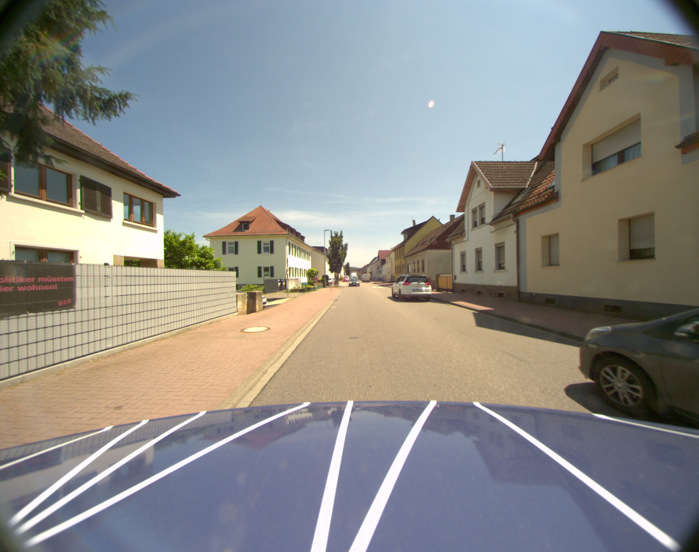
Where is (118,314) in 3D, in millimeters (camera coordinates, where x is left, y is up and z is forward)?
(4715, -720, 4979)

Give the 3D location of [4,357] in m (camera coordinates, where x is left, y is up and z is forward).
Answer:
(4.76, -1.08, 3.37)

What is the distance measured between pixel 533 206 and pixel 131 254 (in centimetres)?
1819

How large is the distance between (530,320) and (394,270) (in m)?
48.9

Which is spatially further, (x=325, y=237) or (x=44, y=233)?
(x=325, y=237)

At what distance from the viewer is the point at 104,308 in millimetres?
4716

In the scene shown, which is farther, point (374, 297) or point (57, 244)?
point (374, 297)

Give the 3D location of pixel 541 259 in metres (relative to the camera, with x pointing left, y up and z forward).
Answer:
(-8.41, 0.83, 10.83)

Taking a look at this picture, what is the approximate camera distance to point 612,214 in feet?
25.7

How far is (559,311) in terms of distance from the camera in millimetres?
9947

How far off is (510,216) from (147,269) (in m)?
18.6

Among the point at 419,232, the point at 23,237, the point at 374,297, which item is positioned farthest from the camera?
the point at 419,232

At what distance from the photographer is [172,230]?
16653 millimetres

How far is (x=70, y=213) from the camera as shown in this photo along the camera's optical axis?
849 cm

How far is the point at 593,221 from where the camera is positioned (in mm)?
8439

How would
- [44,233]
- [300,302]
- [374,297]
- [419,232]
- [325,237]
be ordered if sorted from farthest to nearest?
1. [419,232]
2. [325,237]
3. [374,297]
4. [300,302]
5. [44,233]

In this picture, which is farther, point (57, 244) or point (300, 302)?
point (300, 302)

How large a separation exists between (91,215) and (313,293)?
1644 cm

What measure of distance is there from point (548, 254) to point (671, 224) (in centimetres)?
438

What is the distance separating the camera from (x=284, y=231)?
112ft

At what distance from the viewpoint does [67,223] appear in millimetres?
8449

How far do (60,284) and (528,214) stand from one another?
15.3 meters

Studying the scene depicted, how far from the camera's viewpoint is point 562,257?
32.1 feet
